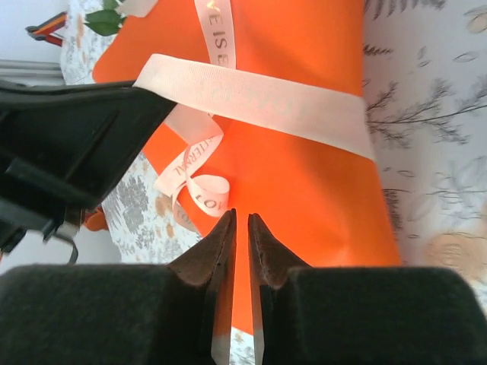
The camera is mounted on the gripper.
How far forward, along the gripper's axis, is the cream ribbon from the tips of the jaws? approximately 1.8 inches
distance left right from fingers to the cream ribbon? right: 0.3 inches
